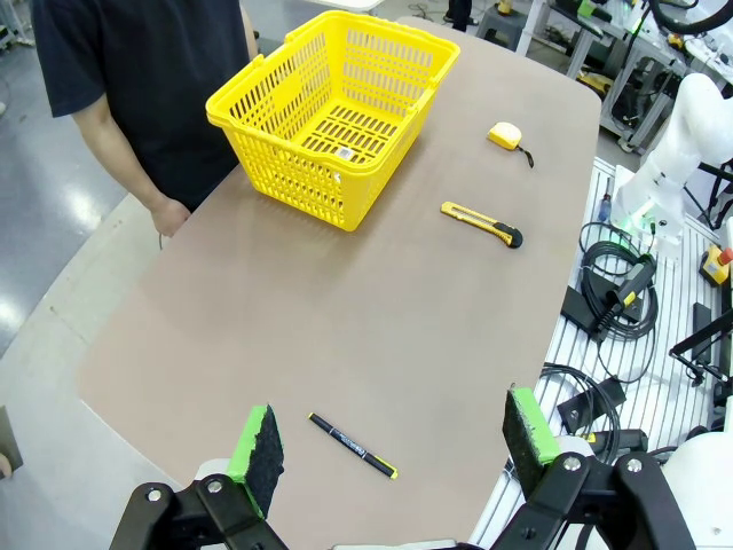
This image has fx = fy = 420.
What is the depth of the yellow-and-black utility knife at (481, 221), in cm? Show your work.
Actual size ≈ 14.2 cm
Opposite edges: (445, 203), (522, 242)
Apparent size = √((522 − 445)² + (242 − 203)²) = 86 px
Depth = focal length × actual size ÷ apparent size = 420 × 14.2 ÷ 86 = 69.3 cm
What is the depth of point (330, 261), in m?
0.614
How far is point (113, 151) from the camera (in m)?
0.637
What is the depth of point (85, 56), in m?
0.476
